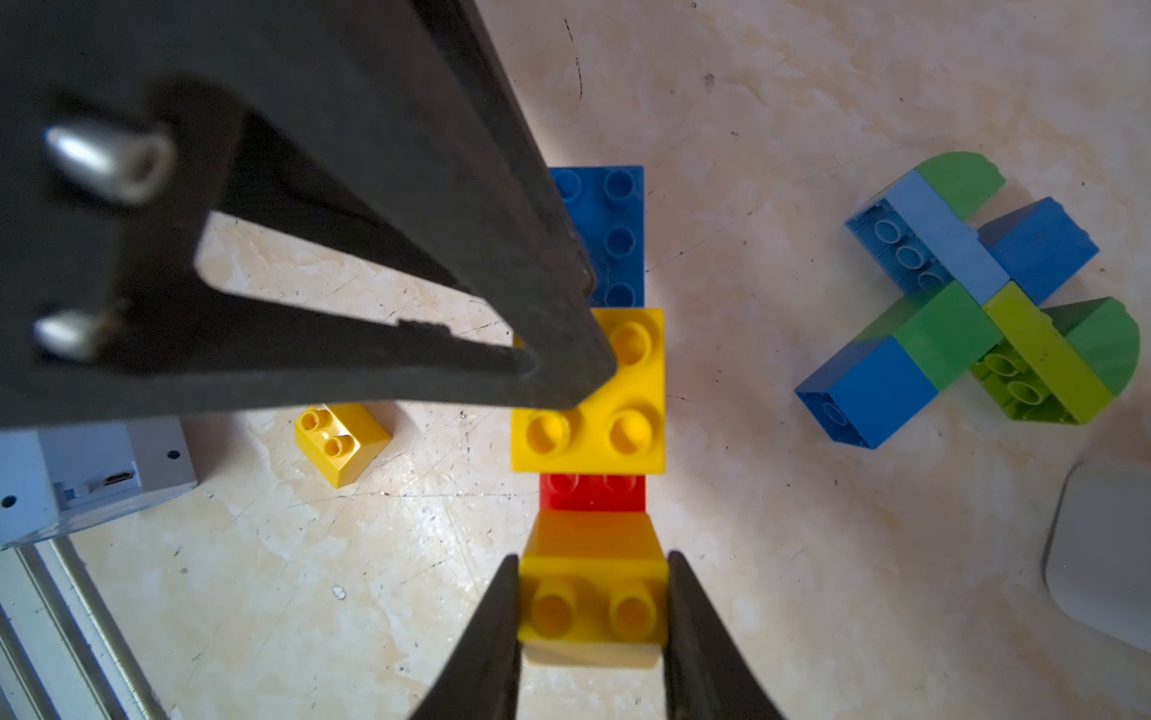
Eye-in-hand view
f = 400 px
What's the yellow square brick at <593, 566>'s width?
0.031 meters.

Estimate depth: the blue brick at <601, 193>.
0.124 meters.

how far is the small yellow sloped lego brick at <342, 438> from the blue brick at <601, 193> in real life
0.156 meters.

